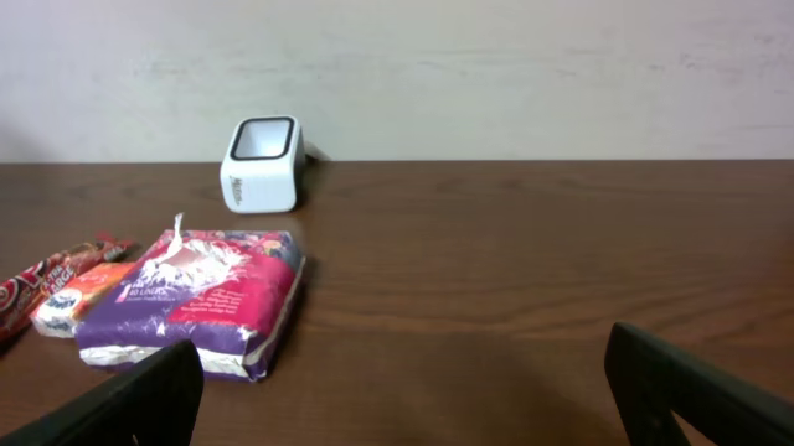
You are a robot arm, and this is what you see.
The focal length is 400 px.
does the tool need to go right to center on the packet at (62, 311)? no
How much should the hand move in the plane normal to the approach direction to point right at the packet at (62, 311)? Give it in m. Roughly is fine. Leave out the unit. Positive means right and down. [-0.26, 0.12]
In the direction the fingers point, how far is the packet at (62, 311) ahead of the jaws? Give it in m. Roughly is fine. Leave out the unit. 0.18
